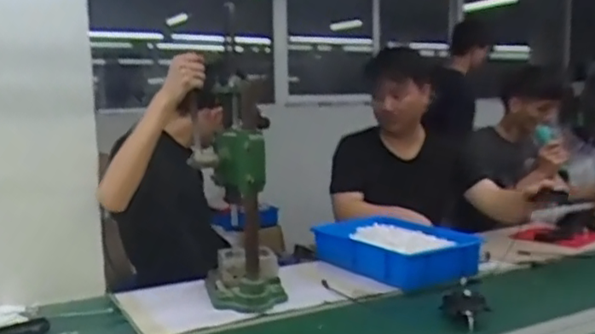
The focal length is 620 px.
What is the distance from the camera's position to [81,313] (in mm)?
1250

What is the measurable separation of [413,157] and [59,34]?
1055 mm

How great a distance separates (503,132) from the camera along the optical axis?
1.936 m

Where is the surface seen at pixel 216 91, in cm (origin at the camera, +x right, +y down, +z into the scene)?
(-17.5, -16.2, 132.6)

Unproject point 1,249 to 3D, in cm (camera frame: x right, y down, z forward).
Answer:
(-69.3, 19.2, 144.3)

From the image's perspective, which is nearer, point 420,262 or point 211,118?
point 420,262

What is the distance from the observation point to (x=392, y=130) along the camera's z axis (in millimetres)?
1852

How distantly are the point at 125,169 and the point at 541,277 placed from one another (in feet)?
3.220

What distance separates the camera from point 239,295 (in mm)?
1277

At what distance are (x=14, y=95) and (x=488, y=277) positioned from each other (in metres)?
1.142

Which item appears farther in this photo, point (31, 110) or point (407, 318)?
point (31, 110)

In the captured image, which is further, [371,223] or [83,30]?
[371,223]

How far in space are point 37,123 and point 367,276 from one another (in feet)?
2.713

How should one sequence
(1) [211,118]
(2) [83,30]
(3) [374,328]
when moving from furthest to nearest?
(1) [211,118] > (2) [83,30] > (3) [374,328]

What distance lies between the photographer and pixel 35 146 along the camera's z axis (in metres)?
1.384

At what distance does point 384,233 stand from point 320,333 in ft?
1.786

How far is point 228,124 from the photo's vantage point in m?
1.325

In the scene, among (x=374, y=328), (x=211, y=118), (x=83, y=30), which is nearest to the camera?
(x=374, y=328)

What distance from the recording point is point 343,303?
4.235 feet

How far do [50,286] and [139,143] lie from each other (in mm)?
480

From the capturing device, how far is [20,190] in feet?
4.589

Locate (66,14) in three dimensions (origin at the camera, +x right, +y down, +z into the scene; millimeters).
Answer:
(-489, -322, 1304)

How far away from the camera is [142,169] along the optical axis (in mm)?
1315
